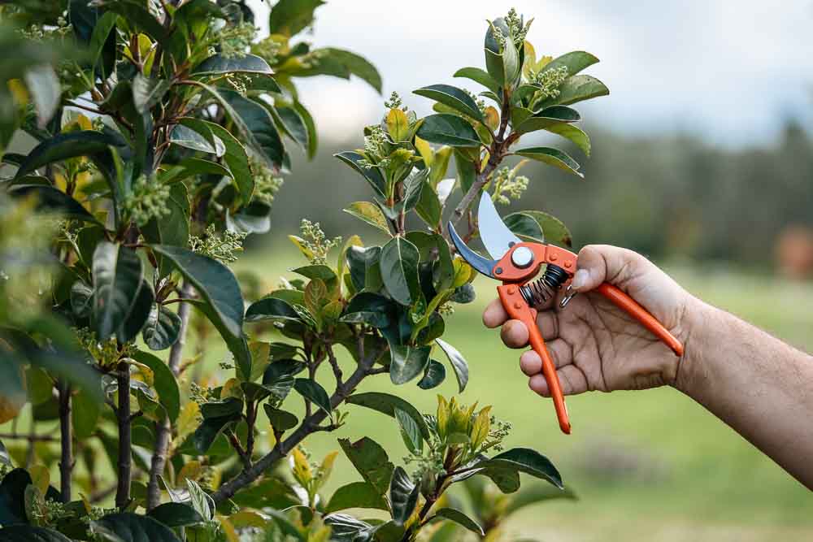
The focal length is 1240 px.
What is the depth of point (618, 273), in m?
0.994
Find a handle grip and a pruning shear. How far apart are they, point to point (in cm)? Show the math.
Handle grip: pixel (537, 346), depth ≈ 94.6 cm
Pruning shear: pixel (541, 289), depth ≈ 98.4 cm
Difference in the image plane ≈ 4.3 cm
Depth difference = 98.4 - 94.6 = 3.8 cm
Total distance = √(difference in the image plane² + depth difference²) = √(4.3² + 3.8²) = 5.7 cm
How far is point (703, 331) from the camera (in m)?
1.023
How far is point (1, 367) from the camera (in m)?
0.607
